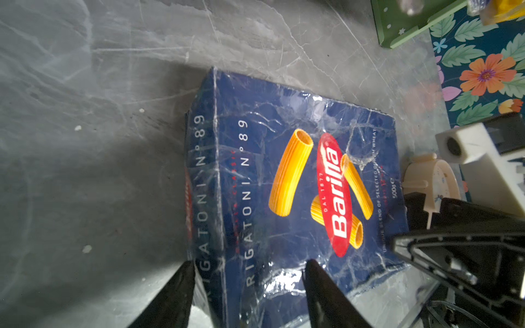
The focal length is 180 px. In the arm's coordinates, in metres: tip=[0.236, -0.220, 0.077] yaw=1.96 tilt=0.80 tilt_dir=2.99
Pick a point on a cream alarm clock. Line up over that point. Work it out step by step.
Cream alarm clock: at (431, 182)
Where the gripper would land: (250, 271)
Error right in the picture ≈ 0.336 m
Error up in the picture ≈ 0.064 m
Picture right, in the arm's axes = (cos(yaw), sin(yaw)) = (cos(1.96), sin(1.96)) = (-0.379, 0.925)
Picture up, in the arm's axes = (-sin(yaw), cos(yaw)) = (-0.925, -0.379)
Move = error right · picture right + error up · picture up = 0.336 · (-0.379, 0.925) + 0.064 · (-0.925, -0.379) = (-0.187, 0.287) m
New position = tip + move = (0.236, -0.220) + (-0.187, 0.287) = (0.049, 0.067) m
Length of the move = √((-0.187)² + 0.287²) = 0.343 m
Lined up already (within 0.02 m)? 0.343 ≥ 0.02, so no
